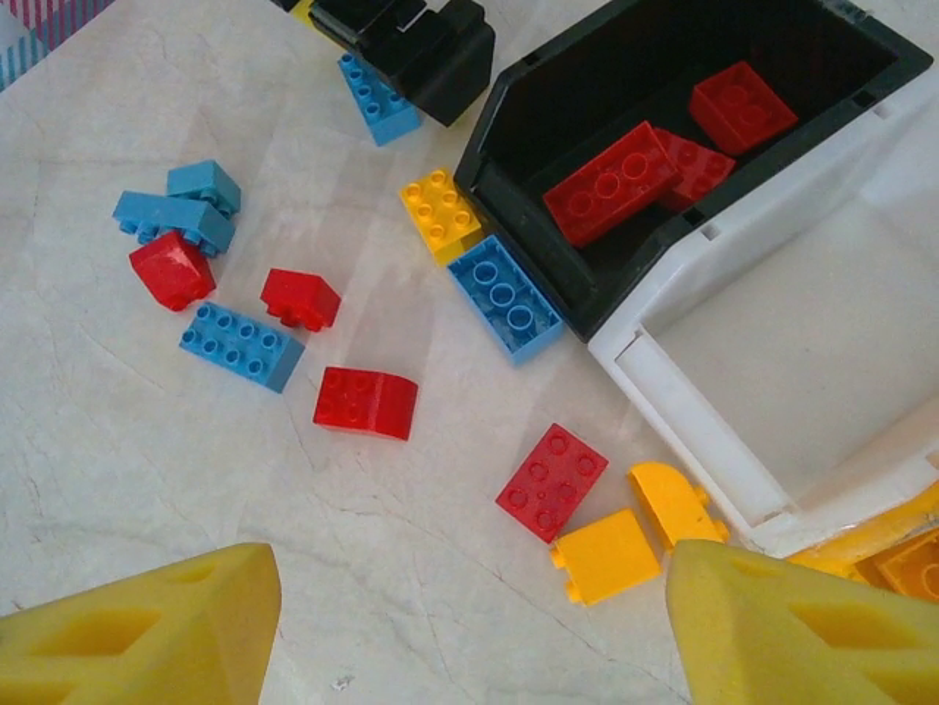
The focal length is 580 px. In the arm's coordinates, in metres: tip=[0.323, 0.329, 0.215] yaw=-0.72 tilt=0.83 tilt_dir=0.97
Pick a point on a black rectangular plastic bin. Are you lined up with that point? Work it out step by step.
Black rectangular plastic bin: at (624, 66)
Going straight down, the gripper lands at: (527, 573)
Offset right in the image ≈ 0.066 m
Offset up in the image ≈ 0.255 m
Image right, in the arm's axes = (cos(yaw), sin(yaw)) = (cos(-0.72), sin(-0.72)) = (0.752, -0.659)
Image up, in the arm's axes = (-sin(yaw), cos(yaw)) = (0.659, 0.752)
Move = offset right × image right + offset up × image up = 0.066 × (0.752, -0.659) + 0.255 × (0.659, 0.752) = (0.218, 0.148) m
Goal = tip + move = (0.323, 0.329) + (0.218, 0.148) = (0.541, 0.477) m
Distance to move = √(0.218² + 0.148²) = 0.263 m
Lined up (within 0.02 m)? 0.263 ≥ 0.02, so no
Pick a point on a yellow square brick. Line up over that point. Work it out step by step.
Yellow square brick: at (445, 219)
Going straight down, the gripper lands at: (527, 573)
Offset right in the image ≈ -0.036 m
Offset up in the image ≈ 0.187 m
Image right, in the arm's axes = (cos(yaw), sin(yaw)) = (cos(-0.72), sin(-0.72)) = (0.752, -0.659)
Image up, in the arm's axes = (-sin(yaw), cos(yaw)) = (0.659, 0.752)
Move = offset right × image right + offset up × image up = -0.036 × (0.752, -0.659) + 0.187 × (0.659, 0.752) = (0.096, 0.164) m
Goal = tip + move = (0.323, 0.329) + (0.096, 0.164) = (0.419, 0.493) m
Distance to move = √(0.096² + 0.164²) = 0.190 m
Already lined up (within 0.02 m)? 0.190 ≥ 0.02, so no
